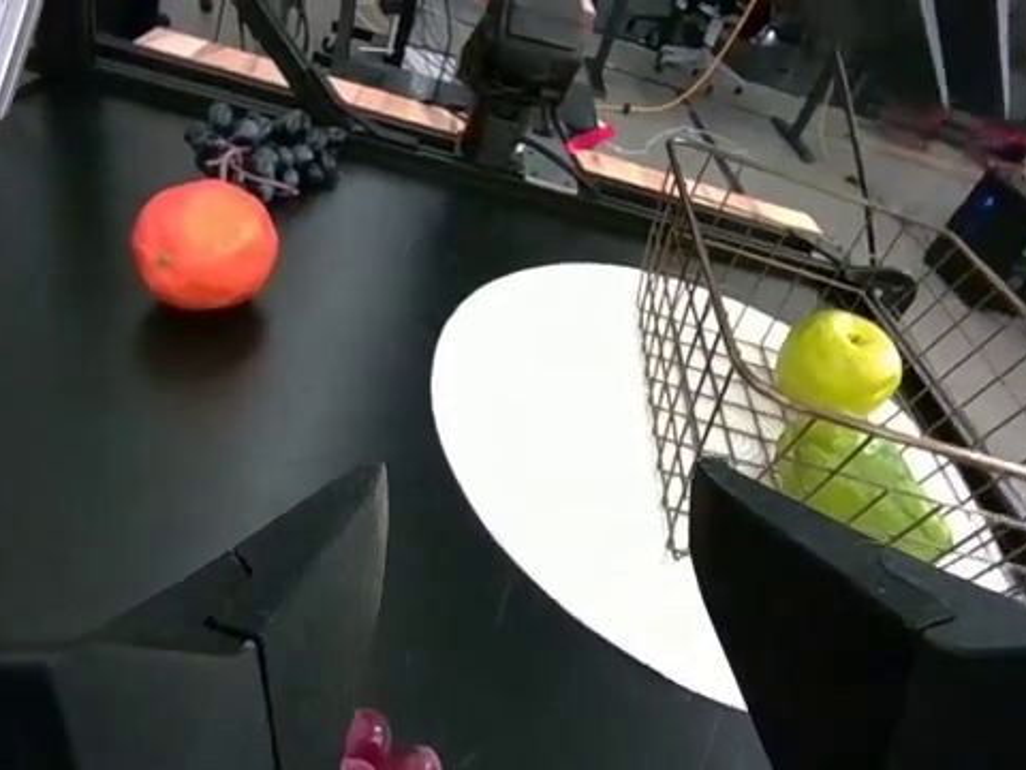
For the red fruit seen at (204, 236), the width is 72 mm.
The segment joining the red fruit seen at (204, 236) and the green apple seen at (841, 356) has a length of 382 mm.
Relative to the camera, the green apple seen at (841, 356) sits at a depth of 436 mm.
